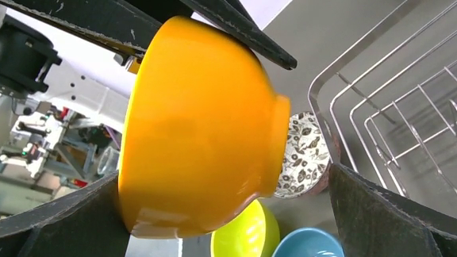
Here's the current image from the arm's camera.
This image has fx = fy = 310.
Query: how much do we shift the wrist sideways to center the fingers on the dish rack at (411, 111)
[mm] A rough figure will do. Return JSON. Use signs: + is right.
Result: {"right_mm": 199}
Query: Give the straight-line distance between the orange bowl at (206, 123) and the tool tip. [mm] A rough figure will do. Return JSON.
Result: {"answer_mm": 43}
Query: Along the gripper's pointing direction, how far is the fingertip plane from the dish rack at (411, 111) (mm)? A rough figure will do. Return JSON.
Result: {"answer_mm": 162}
